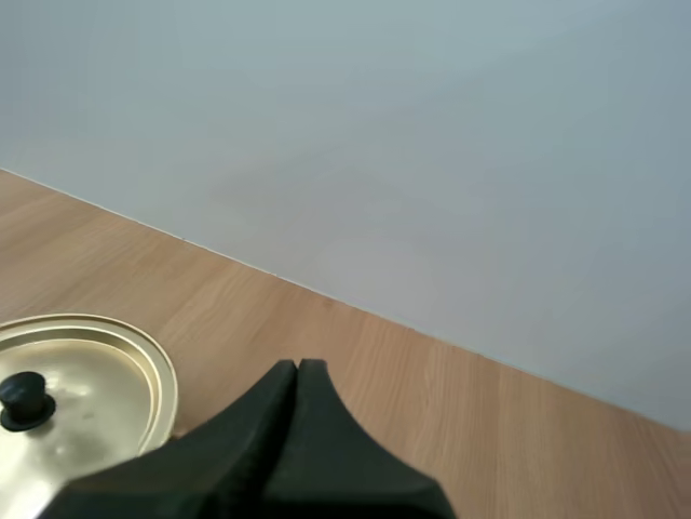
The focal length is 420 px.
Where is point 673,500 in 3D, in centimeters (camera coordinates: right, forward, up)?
(29.6, 37.9, -21.5)

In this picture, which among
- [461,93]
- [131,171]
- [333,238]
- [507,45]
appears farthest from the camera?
[131,171]

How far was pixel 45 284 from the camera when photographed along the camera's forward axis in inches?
17.12

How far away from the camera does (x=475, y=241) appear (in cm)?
42.3

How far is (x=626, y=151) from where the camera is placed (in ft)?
1.111

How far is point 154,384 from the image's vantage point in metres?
0.294

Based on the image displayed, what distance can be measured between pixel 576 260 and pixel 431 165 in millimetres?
166

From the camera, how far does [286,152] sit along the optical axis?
437 mm

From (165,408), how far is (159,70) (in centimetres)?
34.1

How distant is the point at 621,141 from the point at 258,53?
324 mm

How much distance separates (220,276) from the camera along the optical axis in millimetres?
499

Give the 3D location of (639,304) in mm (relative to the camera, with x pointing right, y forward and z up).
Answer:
(284, 404, -39)

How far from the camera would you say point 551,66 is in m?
0.323

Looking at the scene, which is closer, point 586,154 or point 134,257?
point 586,154

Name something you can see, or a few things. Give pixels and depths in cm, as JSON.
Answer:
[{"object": "lid", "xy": [76, 373], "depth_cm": 28.5}]

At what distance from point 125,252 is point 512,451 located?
473mm

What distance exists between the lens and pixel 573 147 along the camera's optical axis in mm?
349

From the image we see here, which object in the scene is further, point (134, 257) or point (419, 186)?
point (134, 257)
